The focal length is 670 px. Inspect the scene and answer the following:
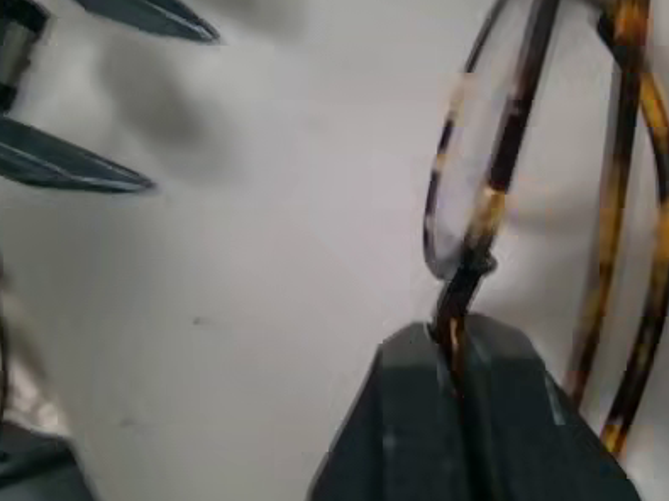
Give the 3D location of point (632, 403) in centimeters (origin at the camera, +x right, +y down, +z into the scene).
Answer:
(4.8, 2.4, 10.3)

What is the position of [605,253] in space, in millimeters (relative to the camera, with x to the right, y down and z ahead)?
(46, 0, 112)

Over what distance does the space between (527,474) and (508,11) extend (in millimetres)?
106

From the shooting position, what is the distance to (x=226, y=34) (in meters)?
0.21

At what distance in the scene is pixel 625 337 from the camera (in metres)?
0.11

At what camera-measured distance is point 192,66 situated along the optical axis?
0.21 meters

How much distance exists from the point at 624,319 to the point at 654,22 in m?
0.06

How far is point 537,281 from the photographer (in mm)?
117

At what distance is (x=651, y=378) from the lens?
10.3 centimetres

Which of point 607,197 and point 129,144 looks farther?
point 129,144

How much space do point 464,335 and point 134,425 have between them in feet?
0.41

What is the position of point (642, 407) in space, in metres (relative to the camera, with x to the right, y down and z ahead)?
(0.049, 0.025, 0.102)

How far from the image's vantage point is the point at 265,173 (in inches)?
7.07

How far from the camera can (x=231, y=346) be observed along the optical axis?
16.7 centimetres

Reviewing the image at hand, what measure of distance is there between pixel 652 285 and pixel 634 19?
0.05 meters

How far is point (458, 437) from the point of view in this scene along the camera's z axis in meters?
0.07

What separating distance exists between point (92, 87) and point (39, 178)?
3.05 inches

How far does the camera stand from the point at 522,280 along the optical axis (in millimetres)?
118

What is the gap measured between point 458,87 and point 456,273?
0.06m
